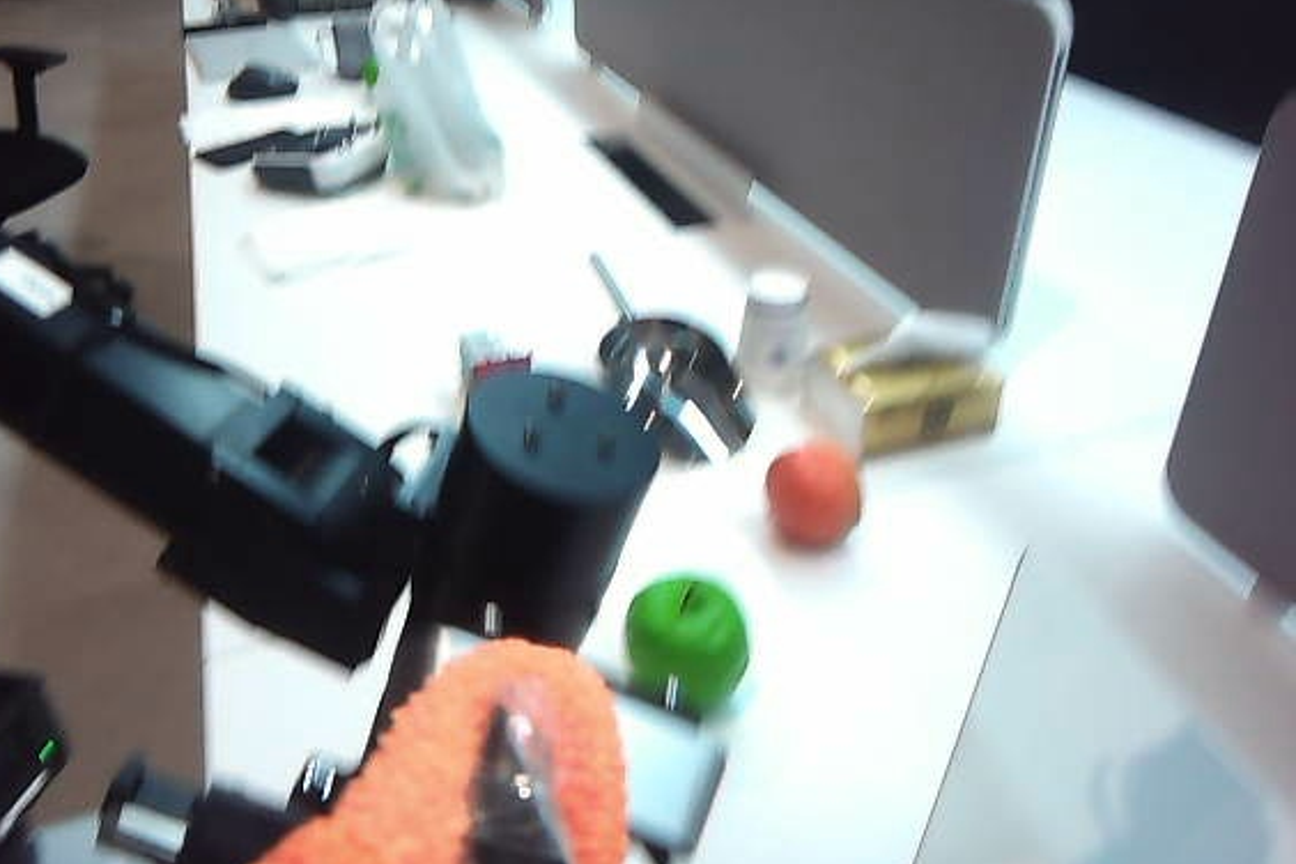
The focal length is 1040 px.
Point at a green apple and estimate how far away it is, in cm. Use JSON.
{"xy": [685, 621], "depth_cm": 63.3}
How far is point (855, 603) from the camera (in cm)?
74.1
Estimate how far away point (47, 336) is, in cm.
34.7
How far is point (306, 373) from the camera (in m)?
1.026
